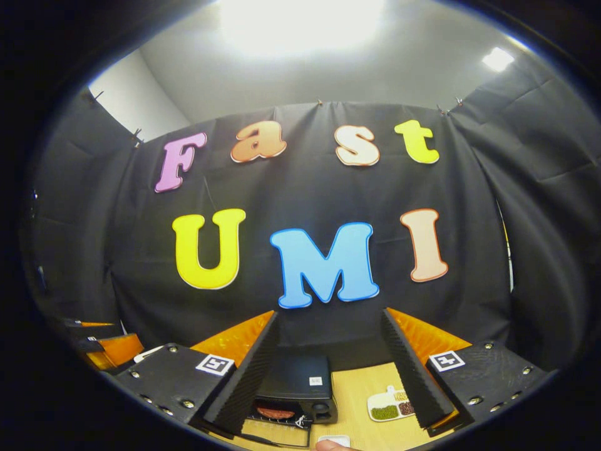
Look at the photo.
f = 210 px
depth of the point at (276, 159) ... 28.9 inches.
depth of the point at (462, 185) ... 25.4 inches.
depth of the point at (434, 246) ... 24.1 inches.
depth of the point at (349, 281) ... 24.1 inches.
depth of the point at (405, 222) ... 25.5 inches.
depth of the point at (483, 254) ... 21.7 inches.
